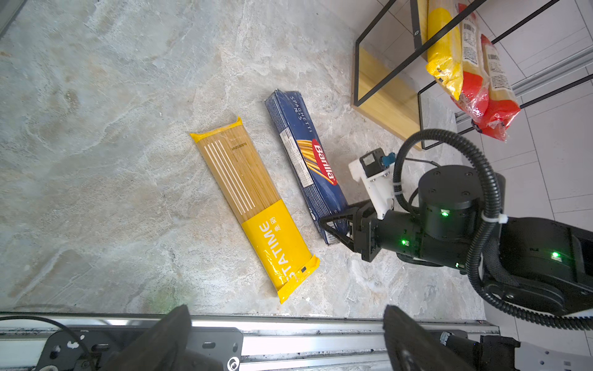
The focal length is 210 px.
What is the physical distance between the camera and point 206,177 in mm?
314

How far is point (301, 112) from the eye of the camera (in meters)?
0.377

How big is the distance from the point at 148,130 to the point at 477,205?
401mm

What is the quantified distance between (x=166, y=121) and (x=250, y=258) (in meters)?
0.227

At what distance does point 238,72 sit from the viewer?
380 mm

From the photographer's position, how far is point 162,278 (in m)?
0.262

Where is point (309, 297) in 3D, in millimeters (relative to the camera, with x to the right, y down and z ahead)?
(35, 168, 357)

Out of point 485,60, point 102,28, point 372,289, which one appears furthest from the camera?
point 485,60

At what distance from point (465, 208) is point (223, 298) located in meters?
0.307

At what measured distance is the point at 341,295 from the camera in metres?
0.390

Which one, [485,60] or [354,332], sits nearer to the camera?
[354,332]

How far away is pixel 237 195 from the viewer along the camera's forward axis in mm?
307

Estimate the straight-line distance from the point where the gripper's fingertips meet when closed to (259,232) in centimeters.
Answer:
22.0

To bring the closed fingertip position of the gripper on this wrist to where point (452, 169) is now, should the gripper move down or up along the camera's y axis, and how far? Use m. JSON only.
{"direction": "up", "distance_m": 0.076}

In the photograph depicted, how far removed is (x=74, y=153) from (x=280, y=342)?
359mm

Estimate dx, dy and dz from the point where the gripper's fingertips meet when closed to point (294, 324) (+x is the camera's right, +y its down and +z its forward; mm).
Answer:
(9, 144, 233)

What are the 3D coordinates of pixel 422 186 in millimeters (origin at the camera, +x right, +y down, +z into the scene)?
(151, -7, 233)

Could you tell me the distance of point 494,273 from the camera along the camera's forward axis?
0.205 metres

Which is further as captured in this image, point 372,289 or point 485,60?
point 485,60

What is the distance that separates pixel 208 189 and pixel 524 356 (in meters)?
0.619

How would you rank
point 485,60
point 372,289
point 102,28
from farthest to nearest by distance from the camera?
point 485,60, point 372,289, point 102,28

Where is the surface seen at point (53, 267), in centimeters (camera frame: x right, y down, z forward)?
(-24.9, 7.3, 21.8)

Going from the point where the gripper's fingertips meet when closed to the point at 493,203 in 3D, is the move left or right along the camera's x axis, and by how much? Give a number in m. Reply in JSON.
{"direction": "right", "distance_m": 0.183}

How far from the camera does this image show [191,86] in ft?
1.089

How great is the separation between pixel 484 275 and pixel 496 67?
1.574 ft

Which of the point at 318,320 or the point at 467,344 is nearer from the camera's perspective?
the point at 318,320

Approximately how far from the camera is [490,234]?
0.202 meters
